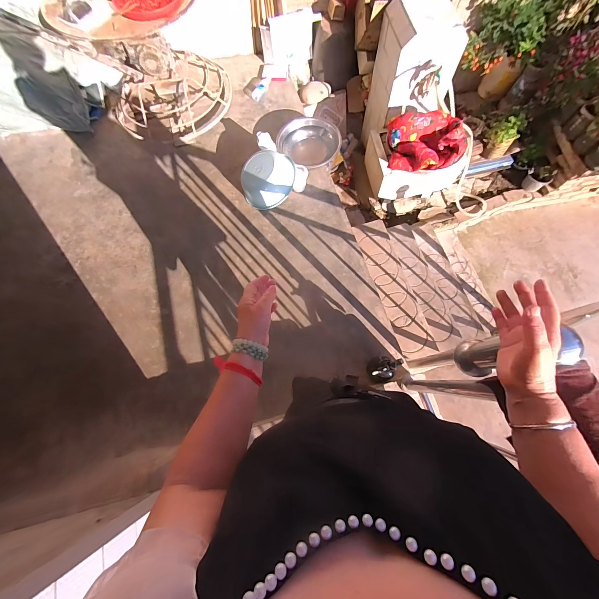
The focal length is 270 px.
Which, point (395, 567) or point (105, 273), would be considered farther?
point (105, 273)

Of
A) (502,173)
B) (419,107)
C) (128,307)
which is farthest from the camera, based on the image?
(502,173)

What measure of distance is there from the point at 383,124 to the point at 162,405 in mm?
2194

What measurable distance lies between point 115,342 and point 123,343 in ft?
0.166

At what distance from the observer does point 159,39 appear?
5.052 ft

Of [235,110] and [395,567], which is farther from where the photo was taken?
[235,110]

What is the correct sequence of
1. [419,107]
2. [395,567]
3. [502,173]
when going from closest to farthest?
[395,567]
[419,107]
[502,173]

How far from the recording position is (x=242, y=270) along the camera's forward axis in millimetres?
1610

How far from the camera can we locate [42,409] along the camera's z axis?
1.425 m

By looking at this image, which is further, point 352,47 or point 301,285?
point 352,47

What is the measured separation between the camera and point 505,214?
2.210m

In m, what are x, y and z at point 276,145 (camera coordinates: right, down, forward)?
(-0.144, -0.966, 1.702)

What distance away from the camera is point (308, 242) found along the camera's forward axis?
5.359 ft

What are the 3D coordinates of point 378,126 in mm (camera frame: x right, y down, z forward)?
(544, -1193, 1872)

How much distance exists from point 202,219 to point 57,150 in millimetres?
1195

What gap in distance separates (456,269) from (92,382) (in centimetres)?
251.7

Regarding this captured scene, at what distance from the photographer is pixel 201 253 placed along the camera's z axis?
1.634m

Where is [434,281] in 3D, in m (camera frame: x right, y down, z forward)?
(0.940, -0.125, 1.888)

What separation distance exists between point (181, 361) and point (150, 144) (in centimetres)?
144.1

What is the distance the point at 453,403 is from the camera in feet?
6.494

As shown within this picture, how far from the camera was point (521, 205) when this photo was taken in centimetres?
215.2

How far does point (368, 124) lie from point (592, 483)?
2.324 metres

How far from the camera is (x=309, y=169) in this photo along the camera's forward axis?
1726 mm
